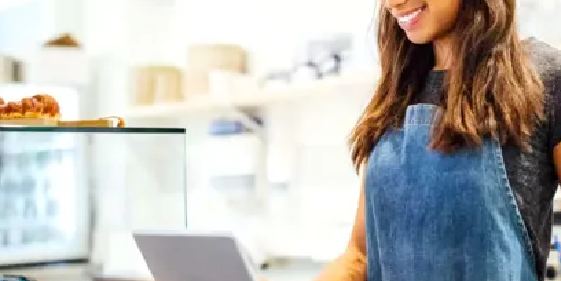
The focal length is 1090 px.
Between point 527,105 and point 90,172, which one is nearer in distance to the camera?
point 90,172

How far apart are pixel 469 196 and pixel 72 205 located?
0.61 metres

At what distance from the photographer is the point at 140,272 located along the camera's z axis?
3.80 feet

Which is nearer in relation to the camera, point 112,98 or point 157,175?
point 157,175

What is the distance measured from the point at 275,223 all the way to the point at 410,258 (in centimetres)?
255

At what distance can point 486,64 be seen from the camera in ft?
4.77

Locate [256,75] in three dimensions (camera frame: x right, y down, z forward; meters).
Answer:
(-0.09, -0.25, 4.25)

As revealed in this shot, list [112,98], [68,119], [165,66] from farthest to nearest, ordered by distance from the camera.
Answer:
[165,66], [112,98], [68,119]

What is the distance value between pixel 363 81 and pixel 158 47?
67 cm

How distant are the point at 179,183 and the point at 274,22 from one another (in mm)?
3075

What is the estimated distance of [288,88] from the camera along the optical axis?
3752mm

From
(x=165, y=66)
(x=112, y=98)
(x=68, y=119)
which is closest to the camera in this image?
(x=68, y=119)

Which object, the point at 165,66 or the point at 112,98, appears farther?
the point at 165,66

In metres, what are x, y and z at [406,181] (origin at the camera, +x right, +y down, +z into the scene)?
(0.17, 0.06, 1.49)

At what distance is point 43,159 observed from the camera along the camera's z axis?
94 cm

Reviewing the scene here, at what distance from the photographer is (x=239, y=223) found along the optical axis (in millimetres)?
3851

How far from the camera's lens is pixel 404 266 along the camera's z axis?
1490mm

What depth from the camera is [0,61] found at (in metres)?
0.82

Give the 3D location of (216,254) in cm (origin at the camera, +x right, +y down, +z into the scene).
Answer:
(-6, 11, 103)

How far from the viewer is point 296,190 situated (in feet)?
13.2

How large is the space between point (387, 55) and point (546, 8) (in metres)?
1.47

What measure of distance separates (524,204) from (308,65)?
7.81ft

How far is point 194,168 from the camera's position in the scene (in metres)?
4.08
